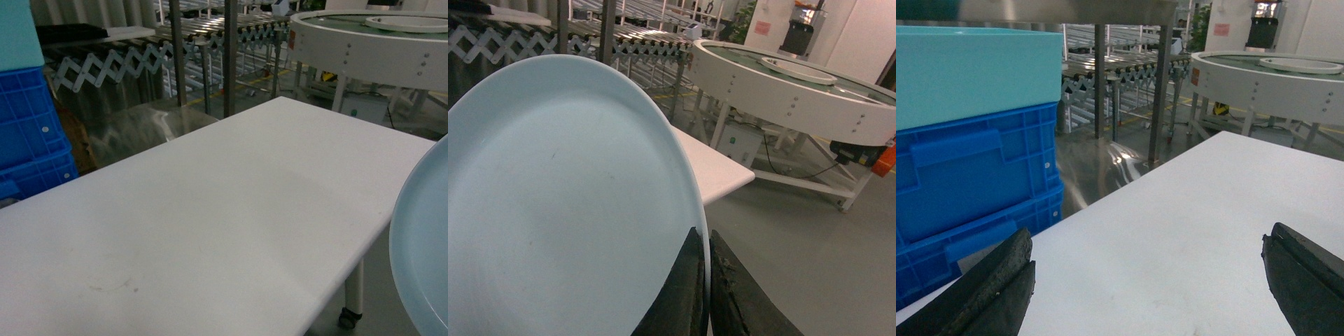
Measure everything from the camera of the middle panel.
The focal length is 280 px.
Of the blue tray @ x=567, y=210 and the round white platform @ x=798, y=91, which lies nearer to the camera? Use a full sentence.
Between the round white platform @ x=798, y=91 and the blue tray @ x=567, y=210, the nearer to the camera turns out to be the blue tray.
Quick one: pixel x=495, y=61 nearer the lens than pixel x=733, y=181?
no
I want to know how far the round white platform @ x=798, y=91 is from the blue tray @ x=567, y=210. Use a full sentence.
A straight line from the round white platform @ x=798, y=91 to the blue tray @ x=567, y=210 would be 166.5 centimetres long.
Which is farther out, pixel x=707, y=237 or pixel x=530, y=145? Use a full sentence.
Of pixel x=707, y=237 and pixel x=530, y=145, the one sitting further away is pixel x=530, y=145.
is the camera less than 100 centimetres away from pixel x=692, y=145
yes
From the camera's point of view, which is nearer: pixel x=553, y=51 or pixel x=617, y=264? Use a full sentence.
Looking at pixel x=553, y=51 and pixel x=617, y=264, the camera sits closer to pixel x=617, y=264.
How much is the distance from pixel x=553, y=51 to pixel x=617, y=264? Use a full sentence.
Going straight from pixel x=553, y=51 to pixel x=617, y=264 covers 180.3 centimetres.
